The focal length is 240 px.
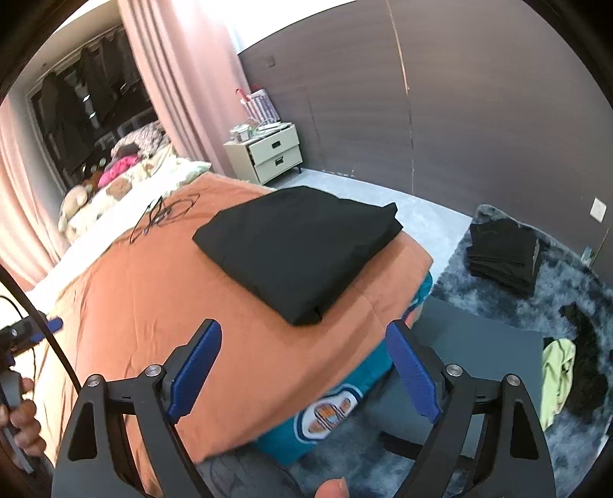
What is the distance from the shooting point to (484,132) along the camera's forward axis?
915 millimetres

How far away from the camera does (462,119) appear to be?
970 mm

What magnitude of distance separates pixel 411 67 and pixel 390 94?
0.821 feet

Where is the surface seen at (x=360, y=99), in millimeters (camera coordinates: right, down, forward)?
(392, -1053, 1337)

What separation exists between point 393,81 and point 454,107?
1.345ft

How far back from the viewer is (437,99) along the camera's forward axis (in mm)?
1002

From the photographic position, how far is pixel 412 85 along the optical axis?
1.047 metres

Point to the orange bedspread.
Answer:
(172, 306)

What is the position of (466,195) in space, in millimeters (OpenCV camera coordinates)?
(1044, -386, 1234)

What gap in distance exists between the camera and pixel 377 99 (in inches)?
49.76

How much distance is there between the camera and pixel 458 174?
1.198 metres

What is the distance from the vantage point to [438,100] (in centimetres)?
100.3

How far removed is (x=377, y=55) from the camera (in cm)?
103.5
